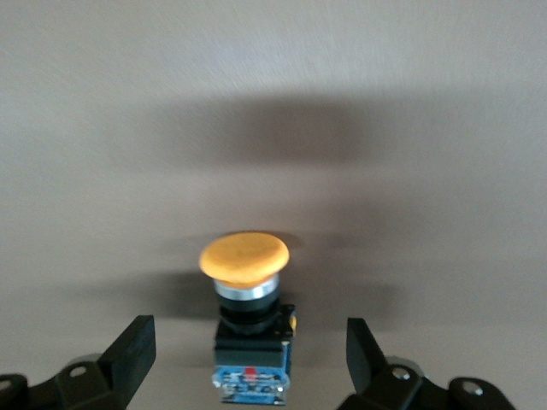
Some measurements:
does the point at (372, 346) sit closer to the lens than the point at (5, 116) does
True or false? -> true
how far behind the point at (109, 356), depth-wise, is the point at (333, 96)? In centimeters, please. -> 2.5
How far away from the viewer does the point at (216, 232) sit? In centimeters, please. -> 16.4
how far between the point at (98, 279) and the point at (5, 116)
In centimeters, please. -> 9.1
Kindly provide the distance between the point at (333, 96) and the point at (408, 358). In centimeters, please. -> 14.1
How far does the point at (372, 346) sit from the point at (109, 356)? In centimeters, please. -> 9.5
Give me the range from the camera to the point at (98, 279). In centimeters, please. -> 17.7
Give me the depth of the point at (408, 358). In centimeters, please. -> 17.6
